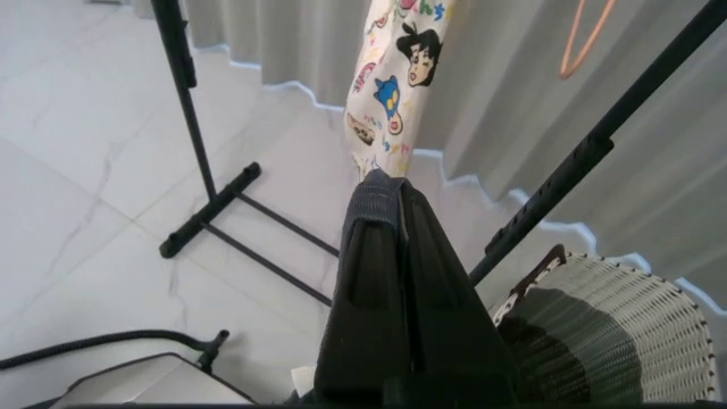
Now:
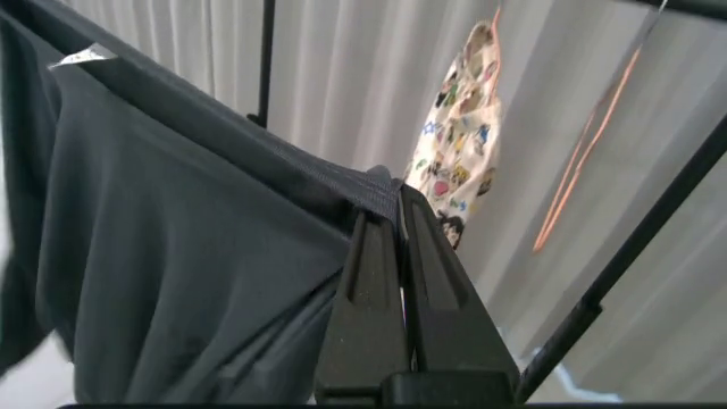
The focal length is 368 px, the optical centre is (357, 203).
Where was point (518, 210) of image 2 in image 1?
[503, 41]
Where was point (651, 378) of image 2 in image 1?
[621, 206]
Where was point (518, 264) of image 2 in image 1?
[500, 105]
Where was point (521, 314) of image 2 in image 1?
[501, 158]
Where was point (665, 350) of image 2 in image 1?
[640, 178]
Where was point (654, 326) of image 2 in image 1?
[635, 157]
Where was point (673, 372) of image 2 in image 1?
[643, 197]
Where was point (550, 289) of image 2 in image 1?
[533, 129]
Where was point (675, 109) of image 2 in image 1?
out of view
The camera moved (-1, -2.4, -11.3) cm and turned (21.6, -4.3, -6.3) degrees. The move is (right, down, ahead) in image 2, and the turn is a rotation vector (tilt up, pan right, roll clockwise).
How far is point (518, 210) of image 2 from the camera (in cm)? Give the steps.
In image 1: (503, 41)
Lens distortion: small
With the camera's turn undone = (503, 41) rotated by (-21.6, 4.3, 6.3) degrees = (532, 203)
Parallax in x = 532 - 518 = 14 px
Pixels from centre = 532 - 357 = 175 px
Depth = (focal length × move right - pixels from centre × move ahead) / parallax = (368 × (-1) - 175 × (-11.3)) / 14 = (-368 - (-1977.5)) / 14 = 1609.5 / 14 = 115.0 cm
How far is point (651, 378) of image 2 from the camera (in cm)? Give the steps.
In image 1: (621, 206)
Lens distortion: too large to triangulate
Estimated depth ≈ 107.6 cm
